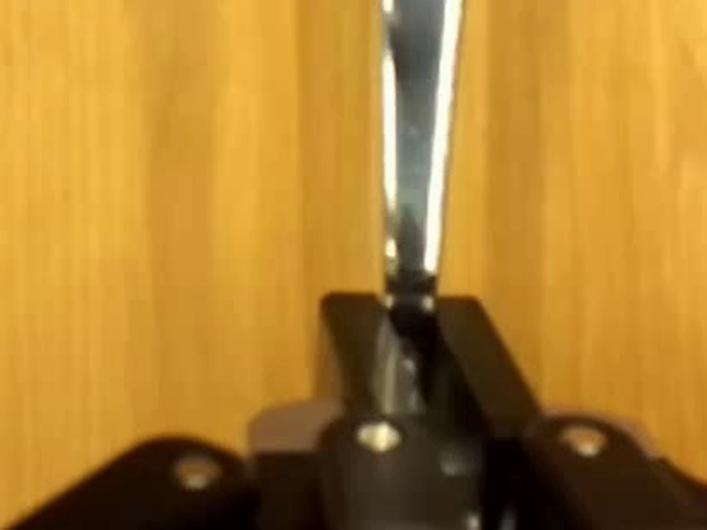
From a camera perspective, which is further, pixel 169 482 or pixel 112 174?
pixel 112 174

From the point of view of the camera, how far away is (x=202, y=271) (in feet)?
0.70

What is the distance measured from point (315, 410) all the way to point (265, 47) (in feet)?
0.27

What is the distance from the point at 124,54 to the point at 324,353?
7.7 centimetres

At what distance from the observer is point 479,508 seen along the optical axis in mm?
137

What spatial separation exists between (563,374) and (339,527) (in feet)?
0.35

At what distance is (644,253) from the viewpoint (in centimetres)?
20.7

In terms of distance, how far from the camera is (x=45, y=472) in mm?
216

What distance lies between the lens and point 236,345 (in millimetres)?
213

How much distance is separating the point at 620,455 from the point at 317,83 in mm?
99

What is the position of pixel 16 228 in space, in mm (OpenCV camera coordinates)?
(-59, -6, 214)

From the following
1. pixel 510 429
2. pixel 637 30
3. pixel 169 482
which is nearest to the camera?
pixel 169 482

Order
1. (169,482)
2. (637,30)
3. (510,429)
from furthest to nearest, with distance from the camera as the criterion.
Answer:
(637,30)
(510,429)
(169,482)

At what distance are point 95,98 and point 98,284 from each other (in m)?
0.03

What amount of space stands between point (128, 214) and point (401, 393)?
8.7cm

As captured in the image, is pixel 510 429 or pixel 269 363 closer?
pixel 510 429

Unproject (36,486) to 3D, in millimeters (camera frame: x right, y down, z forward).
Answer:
(-56, 39, 217)

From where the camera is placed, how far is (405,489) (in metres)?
0.12

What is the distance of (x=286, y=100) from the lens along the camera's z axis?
0.688 feet

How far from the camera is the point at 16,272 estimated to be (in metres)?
0.21

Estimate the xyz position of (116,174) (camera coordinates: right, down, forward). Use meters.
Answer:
(-0.041, -0.015, 0.212)

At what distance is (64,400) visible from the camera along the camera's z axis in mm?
215

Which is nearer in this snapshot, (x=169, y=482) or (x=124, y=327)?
(x=169, y=482)
